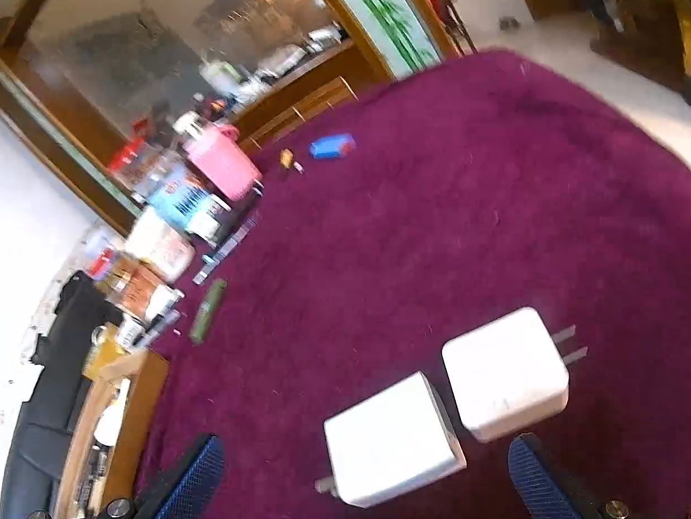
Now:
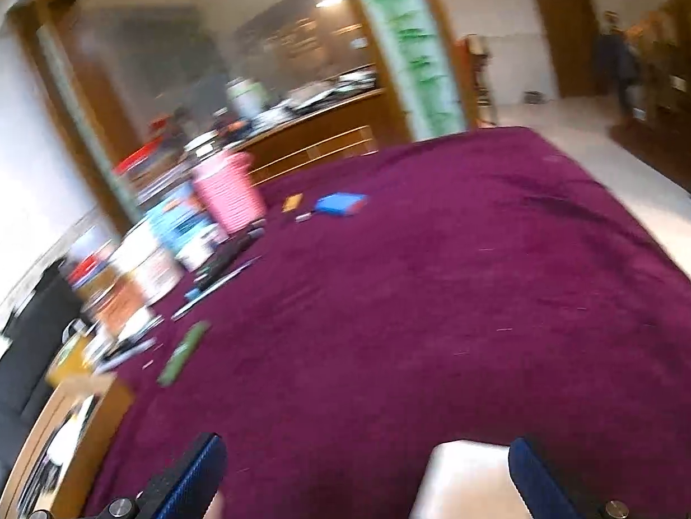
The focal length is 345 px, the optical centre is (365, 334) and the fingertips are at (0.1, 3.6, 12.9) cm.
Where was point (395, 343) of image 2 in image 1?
[397, 252]
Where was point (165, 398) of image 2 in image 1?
[197, 356]
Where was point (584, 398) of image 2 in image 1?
[587, 271]
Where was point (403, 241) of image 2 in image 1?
[394, 166]
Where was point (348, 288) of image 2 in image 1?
[347, 215]
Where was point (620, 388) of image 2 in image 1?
[617, 256]
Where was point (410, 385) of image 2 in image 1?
[415, 285]
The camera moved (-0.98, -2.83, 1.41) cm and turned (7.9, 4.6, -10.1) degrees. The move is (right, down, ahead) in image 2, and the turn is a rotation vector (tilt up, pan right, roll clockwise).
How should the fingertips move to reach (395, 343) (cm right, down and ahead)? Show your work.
In image 1: (397, 252)
Lens distortion: small
Without the rotation = (397, 252) rotated by (-7.9, -4.6, 10.1) degrees = (378, 305)
Parallax in y = 305 - 343 = -38 px
Pixels from centre = 305 - 334 = -29 px
Depth = (focal length × move down - pixels from centre × move ahead) / parallax = (345 × (-2.83) - (-29) × 1.41) / (-38) = (-976.35 - (-40.89)) / (-38) = -935.46 / (-38) = 24.6 cm
Right of the camera = (x - centre x) × depth / focal length = (395 - 365) × 24.6 / 345 = 2.1 cm
Down from the camera = (y - centre y) × depth / focal length = (343 - 334) × 24.6 / 345 = 0.6 cm
From the fingertips = (right, down, depth) - fingertips = (2.1, 0.6, 24.6) - (0.1, 3.6, 12.9) = (2.0, -3.0, 11.7) cm
Between the fingers? no
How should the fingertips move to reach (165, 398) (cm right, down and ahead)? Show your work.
In image 1: (197, 356)
Lens distortion: too large to triangulate
Depth by eye ≈ 29.5 cm
Right of the camera ≈ -19.8 cm
Down from the camera ≈ 6.4 cm
From the fingertips = (right, down, depth) - fingertips = (-19.8, 6.4, 29.5) - (0.1, 3.6, 12.9) = (-19.9, 2.8, 16.6) cm
Between the fingers? no
